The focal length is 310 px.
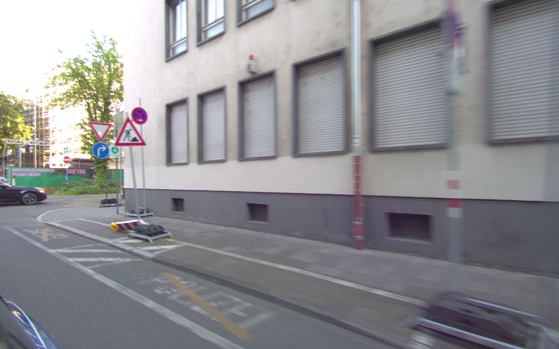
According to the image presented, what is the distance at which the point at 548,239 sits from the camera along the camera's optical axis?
4095 mm

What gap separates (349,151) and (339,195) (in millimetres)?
869

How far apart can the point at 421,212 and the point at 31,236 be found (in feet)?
30.4

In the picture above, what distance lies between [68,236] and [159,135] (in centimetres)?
415

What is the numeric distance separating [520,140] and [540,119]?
1.17ft

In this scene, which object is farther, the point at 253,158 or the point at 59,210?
the point at 59,210

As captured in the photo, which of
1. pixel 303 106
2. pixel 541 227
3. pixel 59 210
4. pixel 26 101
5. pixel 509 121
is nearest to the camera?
pixel 541 227

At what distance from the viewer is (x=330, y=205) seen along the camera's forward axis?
20.5 ft

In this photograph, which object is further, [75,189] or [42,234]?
[75,189]

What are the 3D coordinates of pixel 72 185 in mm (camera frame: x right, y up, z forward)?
(-16490, -857, 24326)

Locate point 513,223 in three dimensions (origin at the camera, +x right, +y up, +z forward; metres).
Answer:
(3.28, -0.67, 4.34)

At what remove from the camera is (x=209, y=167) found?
878 cm

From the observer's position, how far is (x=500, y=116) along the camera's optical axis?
4570 millimetres

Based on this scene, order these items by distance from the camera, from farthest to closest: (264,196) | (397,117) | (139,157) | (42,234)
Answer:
1. (139,157)
2. (42,234)
3. (264,196)
4. (397,117)

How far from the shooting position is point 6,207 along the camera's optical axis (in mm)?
15238

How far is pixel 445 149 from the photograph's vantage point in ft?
16.1

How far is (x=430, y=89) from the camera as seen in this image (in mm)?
5165

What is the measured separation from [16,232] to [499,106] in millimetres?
11697

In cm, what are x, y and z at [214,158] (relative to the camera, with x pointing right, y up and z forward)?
(-188, 47, 888)

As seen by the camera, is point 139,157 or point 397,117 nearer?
point 397,117

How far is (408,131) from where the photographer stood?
213 inches

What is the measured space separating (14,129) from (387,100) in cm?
6161

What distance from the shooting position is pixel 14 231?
28.8ft
